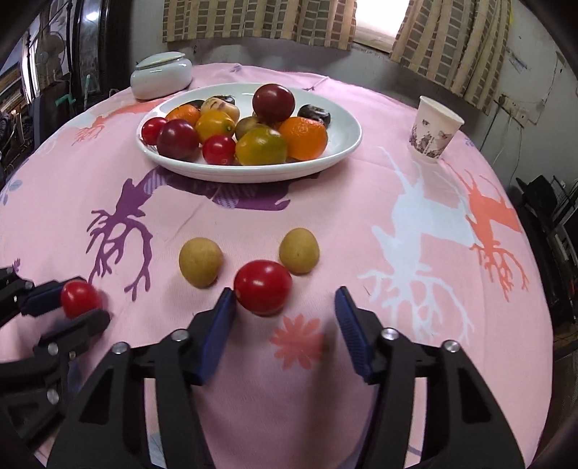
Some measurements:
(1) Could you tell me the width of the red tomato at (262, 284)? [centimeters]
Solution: Roughly 3.0 centimeters
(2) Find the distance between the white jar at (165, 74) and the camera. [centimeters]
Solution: Roughly 29.1 centimeters
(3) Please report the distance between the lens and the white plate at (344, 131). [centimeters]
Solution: Roughly 23.7 centimeters
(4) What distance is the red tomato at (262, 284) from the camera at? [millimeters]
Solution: Roughly 109 millimeters
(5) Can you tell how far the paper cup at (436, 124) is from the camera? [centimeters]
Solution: Roughly 21.3 centimeters
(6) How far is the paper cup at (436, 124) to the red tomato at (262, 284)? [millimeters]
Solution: Roughly 287 millimeters
